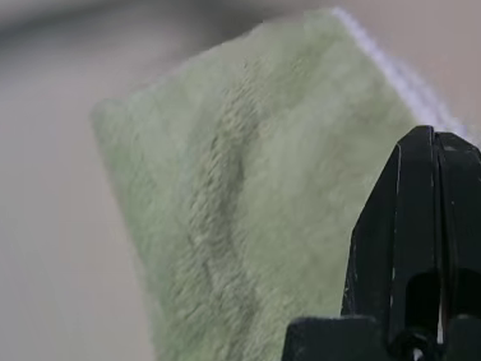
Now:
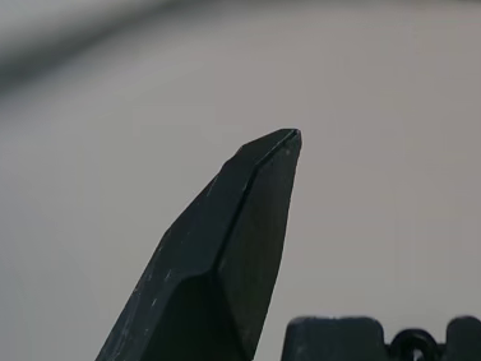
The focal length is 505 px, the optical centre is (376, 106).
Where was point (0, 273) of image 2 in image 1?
out of view
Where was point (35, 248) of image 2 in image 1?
out of view
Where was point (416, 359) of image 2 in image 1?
on the gripper
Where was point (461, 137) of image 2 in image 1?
hidden
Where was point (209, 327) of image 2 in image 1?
on the gripper
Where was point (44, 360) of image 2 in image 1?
out of view
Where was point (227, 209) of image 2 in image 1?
on the gripper
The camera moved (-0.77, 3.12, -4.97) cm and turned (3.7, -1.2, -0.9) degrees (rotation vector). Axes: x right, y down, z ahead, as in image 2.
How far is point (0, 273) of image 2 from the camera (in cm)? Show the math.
Same point in image 1: out of view, so can't triangulate
Estimated depth ≈ 22.3 cm
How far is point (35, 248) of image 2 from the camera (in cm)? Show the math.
Same point in image 1: out of view, so can't triangulate
Estimated depth ≈ 23.3 cm
